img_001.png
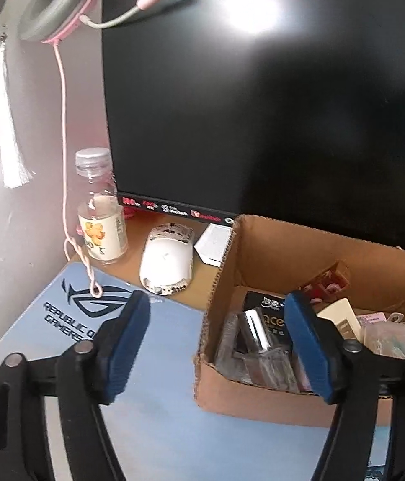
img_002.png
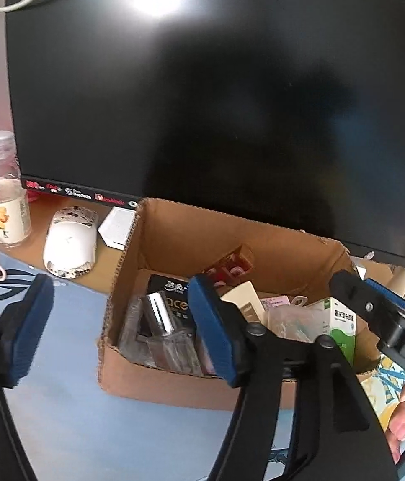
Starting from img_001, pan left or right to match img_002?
right
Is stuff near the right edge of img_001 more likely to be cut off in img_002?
no
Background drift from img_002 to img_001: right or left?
right
